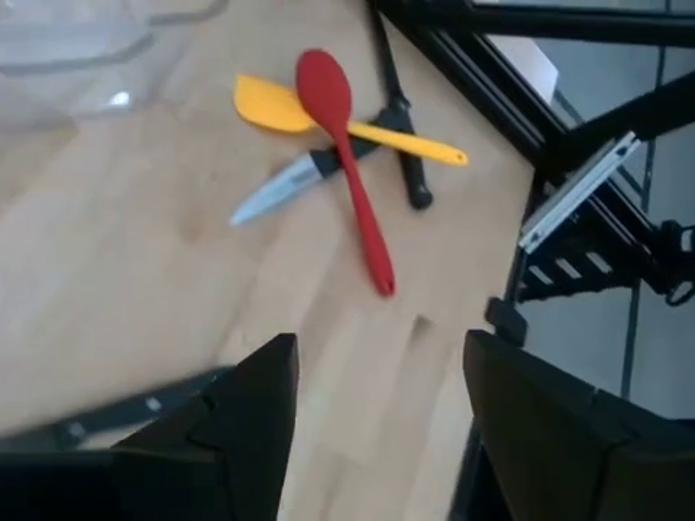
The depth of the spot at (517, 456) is 82mm.
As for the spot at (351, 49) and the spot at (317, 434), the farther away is the spot at (351, 49).
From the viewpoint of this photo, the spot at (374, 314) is 374mm away.
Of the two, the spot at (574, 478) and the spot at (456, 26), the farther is the spot at (456, 26).
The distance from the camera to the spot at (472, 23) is 438mm.
